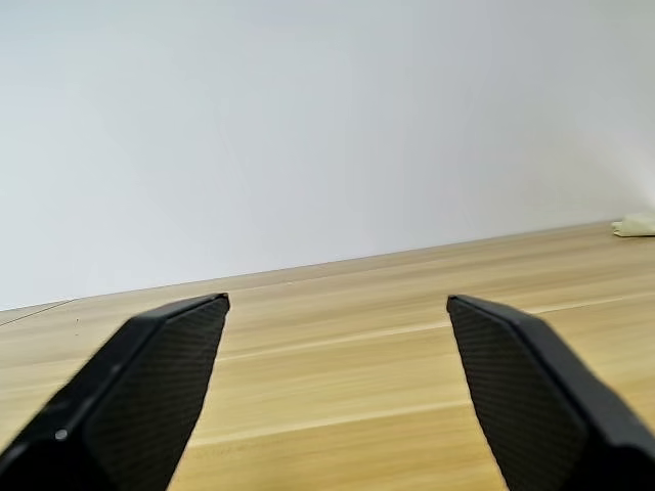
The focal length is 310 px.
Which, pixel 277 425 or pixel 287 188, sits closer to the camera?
pixel 277 425

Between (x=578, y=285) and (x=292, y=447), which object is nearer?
(x=292, y=447)

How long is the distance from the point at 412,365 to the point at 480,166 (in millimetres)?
498

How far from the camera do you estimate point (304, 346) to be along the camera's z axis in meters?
0.322

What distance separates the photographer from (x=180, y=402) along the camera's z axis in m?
0.073

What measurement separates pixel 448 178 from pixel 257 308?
0.441 metres

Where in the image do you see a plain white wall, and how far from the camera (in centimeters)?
(328, 124), 57.1 centimeters

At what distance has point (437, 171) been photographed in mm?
606

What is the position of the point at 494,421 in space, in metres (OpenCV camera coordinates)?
(0.039, 0.038, 0.075)

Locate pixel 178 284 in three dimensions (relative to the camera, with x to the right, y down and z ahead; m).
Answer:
(-0.311, 0.042, 0.622)

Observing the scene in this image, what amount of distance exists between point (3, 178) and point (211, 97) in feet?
1.336

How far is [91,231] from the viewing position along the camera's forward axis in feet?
1.923

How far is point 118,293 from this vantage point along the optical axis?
623 mm

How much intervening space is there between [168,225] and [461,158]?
579 millimetres

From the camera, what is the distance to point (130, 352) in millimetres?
59

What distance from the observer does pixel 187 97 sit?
0.546 m

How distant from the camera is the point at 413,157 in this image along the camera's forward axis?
1.953 feet

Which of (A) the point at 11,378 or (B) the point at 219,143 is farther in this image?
(B) the point at 219,143
